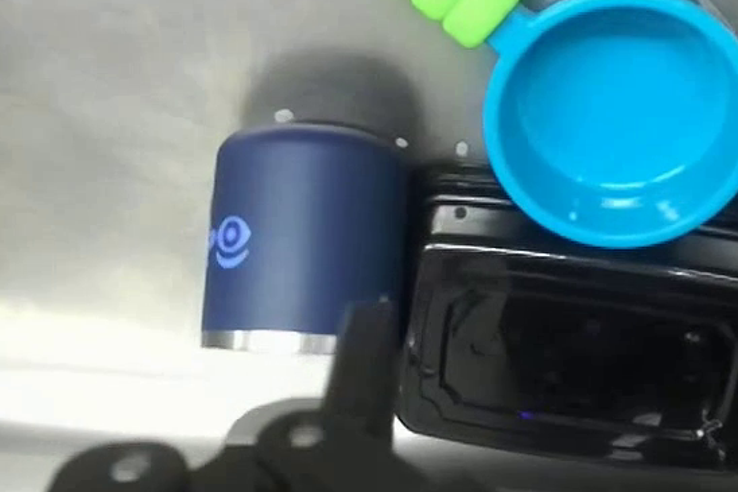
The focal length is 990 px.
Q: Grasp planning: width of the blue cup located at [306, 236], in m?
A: Around 0.087 meters
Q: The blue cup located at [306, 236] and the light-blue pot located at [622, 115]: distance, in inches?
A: Around 6.3 inches
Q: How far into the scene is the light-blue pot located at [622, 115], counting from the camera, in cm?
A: Around 46.8 centimeters
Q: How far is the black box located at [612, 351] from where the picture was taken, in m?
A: Around 0.463 meters
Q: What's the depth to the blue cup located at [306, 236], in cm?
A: Around 41.4 centimeters
